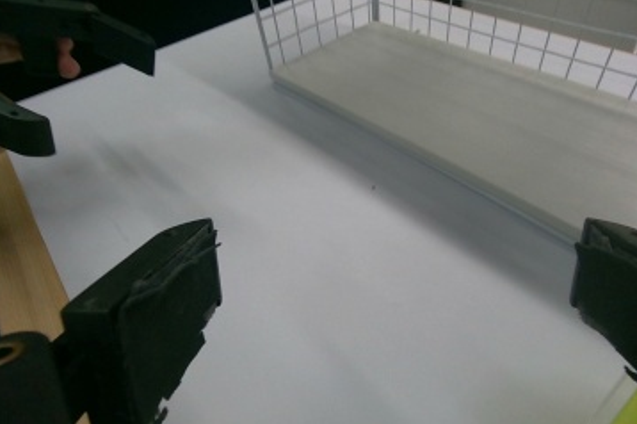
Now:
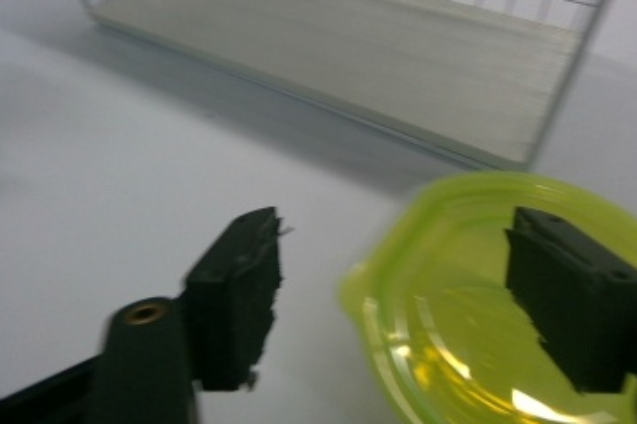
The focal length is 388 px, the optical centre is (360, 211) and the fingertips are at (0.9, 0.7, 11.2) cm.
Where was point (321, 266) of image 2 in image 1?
[482, 379]
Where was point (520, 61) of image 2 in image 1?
out of view
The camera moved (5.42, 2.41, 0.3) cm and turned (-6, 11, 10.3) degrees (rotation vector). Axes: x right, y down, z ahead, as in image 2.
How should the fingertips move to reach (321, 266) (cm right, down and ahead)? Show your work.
Same point in image 1: (482, 379)
Lens distortion: small
With the camera's turn undone = (482, 379) rotated by (6, -11, -10.3) degrees = (423, 311)
Disparity in x = 423 - 321 = 102 px
Pixels from centre = 423 - 360 = 63 px
Depth = (focal length * move right - pixels from centre * move ahead) / disparity = (388 * 5.42 - 63 * 0.3) / 102 = (2102.96 - 18.9) / 102 = 2084.06 / 102 = 20.4 cm
Right of the camera = (x - centre x) * depth / focal length = (321 - 360) * 20.4 / 388 = -2.1 cm
Down from the camera = (y - centre y) * depth / focal length = (266 - 211) * 20.4 / 388 = 2.9 cm
Offset = (right, down, depth) - fingertips = (-2.1, 2.9, 20.4) - (0.9, 0.7, 11.2) = (-3.0, 2.2, 9.2) cm
Would closing now pinch that exact spot? no
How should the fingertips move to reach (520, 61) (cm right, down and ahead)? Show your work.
Same point in image 1: out of view, so can't triangulate
Depth by eye ≈ 26.9 cm
Right of the camera = (x - centre x) * depth / focal length = (520 - 360) * 26.9 / 388 = 11.1 cm
Down from the camera = (y - centre y) * depth / focal length = (61 - 211) * 26.9 / 388 = -10.4 cm
Offset = (right, down, depth) - fingertips = (11.1, -10.4, 26.9) - (0.9, 0.7, 11.2) = (10.2, -11.1, 15.7) cm
Would closing now pinch that exact spot? no
